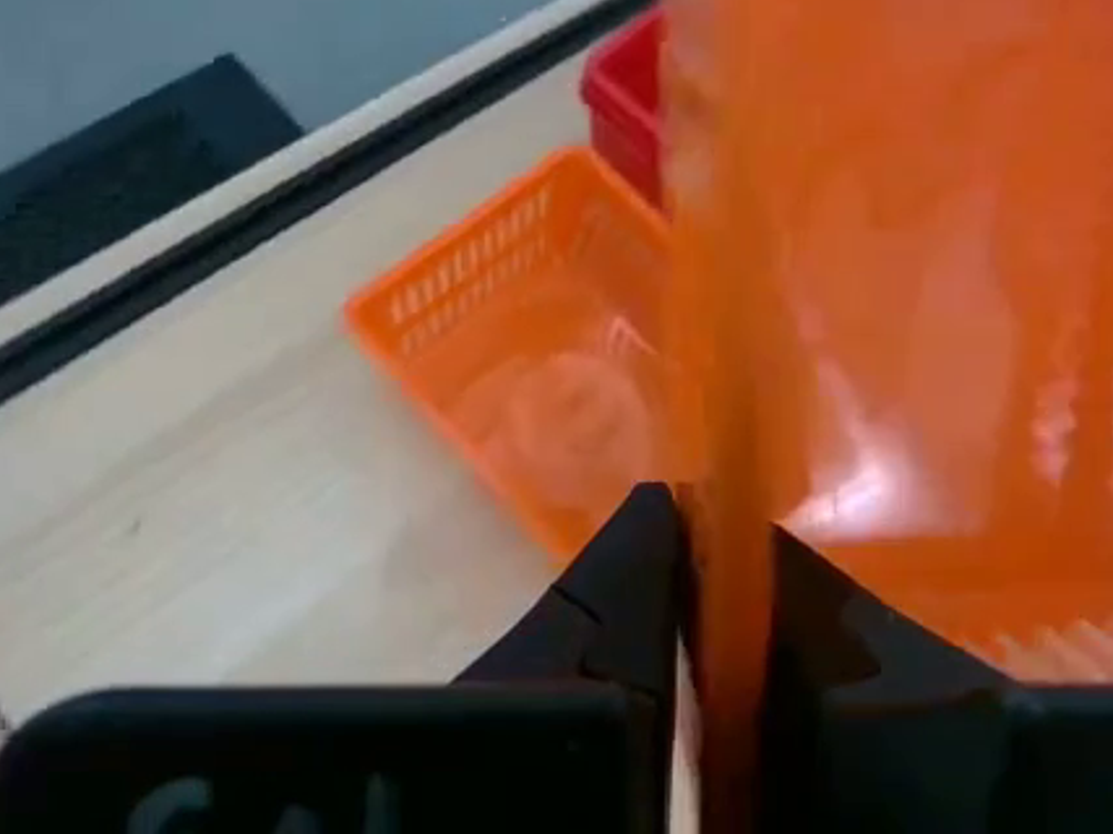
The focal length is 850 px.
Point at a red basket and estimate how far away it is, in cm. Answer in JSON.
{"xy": [621, 76], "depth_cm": 32.8}
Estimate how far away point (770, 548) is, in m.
0.08
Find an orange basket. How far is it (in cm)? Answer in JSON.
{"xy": [504, 324], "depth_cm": 34.3}
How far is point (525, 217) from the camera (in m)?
0.34
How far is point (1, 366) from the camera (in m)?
0.32
